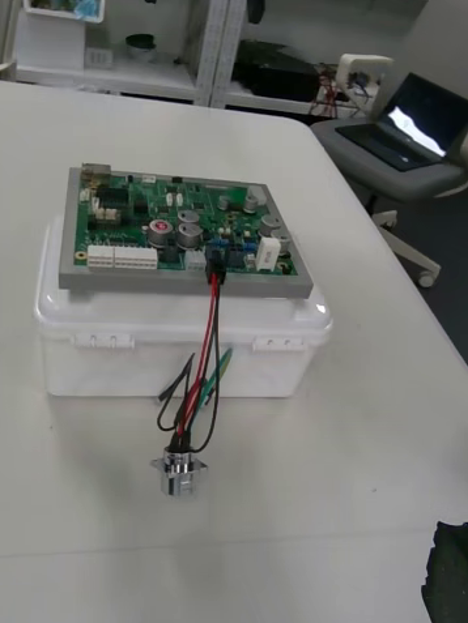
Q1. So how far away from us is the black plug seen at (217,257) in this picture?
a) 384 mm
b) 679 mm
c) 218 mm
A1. a

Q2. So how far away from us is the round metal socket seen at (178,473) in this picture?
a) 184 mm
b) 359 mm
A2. b

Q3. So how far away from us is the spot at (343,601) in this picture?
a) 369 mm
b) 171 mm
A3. a

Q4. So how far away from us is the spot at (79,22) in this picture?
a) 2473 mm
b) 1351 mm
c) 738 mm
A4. a

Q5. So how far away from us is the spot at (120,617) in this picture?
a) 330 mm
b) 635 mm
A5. a

